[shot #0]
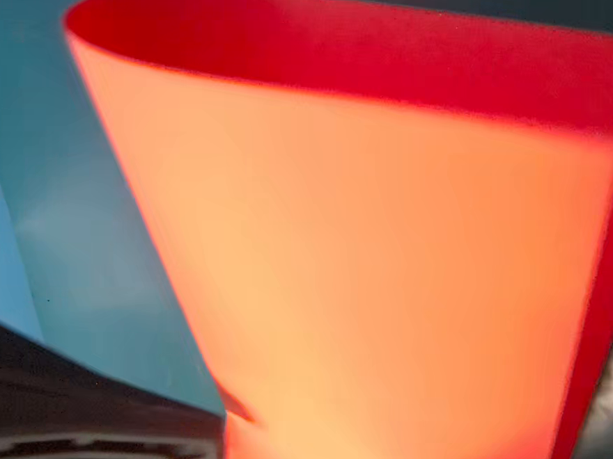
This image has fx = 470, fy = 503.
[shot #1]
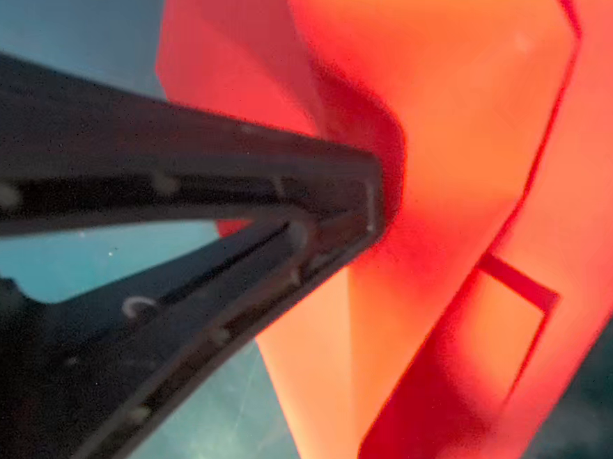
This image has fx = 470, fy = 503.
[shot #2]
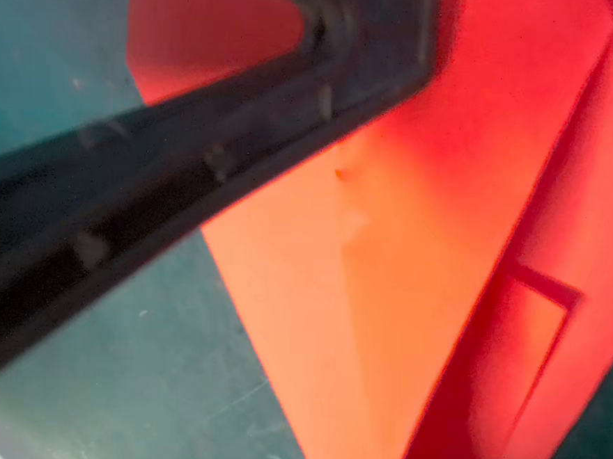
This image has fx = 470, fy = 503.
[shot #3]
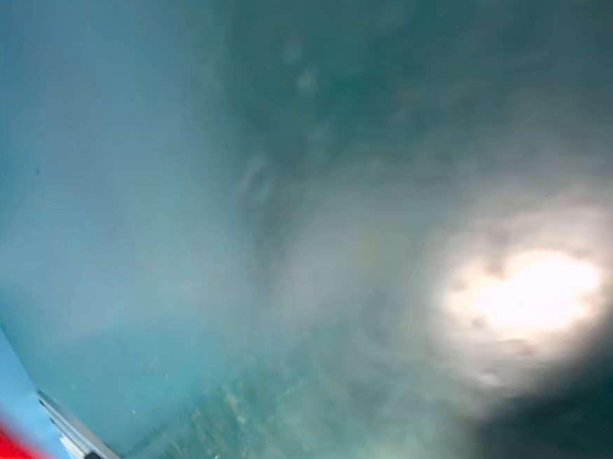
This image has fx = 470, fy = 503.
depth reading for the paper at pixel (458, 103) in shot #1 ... 6.7 cm
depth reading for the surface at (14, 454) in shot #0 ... 11.9 cm
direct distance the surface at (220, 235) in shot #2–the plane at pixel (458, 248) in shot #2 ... 5.4 cm
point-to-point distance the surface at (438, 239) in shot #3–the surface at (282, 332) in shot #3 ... 6.5 cm
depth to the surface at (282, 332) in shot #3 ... 12.9 cm
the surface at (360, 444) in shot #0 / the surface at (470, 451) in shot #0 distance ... 3.0 cm
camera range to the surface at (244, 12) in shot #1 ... 9.5 cm
